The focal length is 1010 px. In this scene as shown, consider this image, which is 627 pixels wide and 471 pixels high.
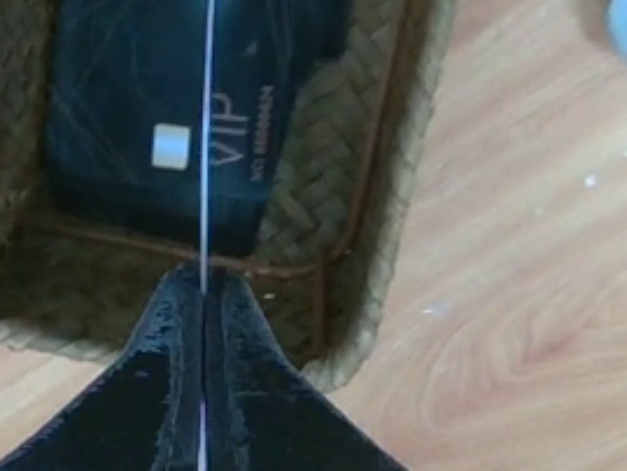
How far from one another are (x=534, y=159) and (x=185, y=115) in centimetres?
8.9

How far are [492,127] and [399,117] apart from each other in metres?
0.066

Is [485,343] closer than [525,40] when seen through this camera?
No

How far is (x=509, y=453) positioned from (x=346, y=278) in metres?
0.091

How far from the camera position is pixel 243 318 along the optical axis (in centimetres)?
12.1

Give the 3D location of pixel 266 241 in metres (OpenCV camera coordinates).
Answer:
(-0.013, 0.001, 0.267)

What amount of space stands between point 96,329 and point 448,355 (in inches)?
4.24

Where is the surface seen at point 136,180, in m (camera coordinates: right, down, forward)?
(-0.045, -0.014, 0.252)

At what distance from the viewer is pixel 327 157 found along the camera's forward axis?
25.8cm

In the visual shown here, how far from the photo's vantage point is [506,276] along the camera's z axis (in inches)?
10.81

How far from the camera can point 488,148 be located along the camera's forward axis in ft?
0.851

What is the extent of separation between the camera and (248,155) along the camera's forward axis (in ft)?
0.810

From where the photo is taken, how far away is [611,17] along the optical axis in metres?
0.242

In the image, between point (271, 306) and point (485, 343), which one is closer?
point (271, 306)

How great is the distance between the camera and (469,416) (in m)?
0.293

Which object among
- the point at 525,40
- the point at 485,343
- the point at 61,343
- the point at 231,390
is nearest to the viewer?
the point at 231,390

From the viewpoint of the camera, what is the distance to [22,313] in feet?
0.714

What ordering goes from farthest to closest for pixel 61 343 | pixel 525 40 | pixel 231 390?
pixel 525 40
pixel 61 343
pixel 231 390

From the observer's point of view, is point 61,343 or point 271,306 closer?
point 61,343

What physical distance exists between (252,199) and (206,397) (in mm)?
158

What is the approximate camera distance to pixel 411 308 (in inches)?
10.98

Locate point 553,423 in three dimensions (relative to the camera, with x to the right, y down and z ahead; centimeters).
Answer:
(6.6, 5.2, 29.4)

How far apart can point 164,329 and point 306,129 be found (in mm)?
147
